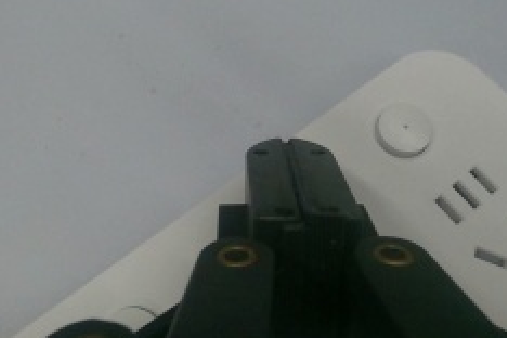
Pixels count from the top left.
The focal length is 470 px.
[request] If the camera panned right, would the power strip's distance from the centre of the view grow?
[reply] no
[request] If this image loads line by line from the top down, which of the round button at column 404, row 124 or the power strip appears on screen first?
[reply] the round button
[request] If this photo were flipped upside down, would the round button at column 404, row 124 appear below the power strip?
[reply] yes
